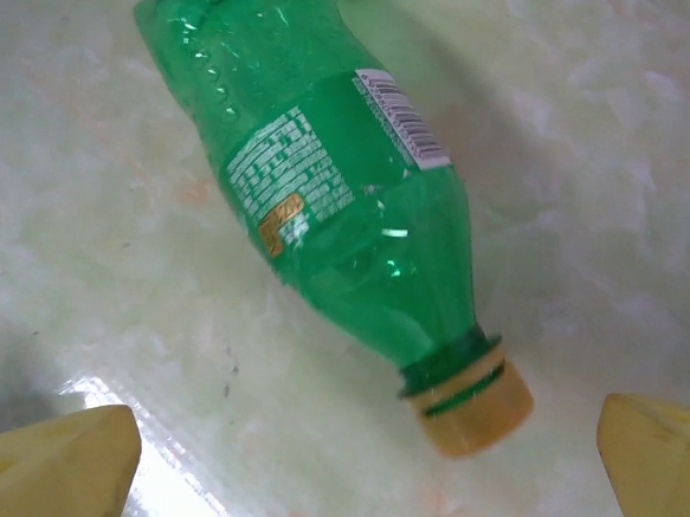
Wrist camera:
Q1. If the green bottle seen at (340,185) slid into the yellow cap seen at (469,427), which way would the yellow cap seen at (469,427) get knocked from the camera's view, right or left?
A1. right

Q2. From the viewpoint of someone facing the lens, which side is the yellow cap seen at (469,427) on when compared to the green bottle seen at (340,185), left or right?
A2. left

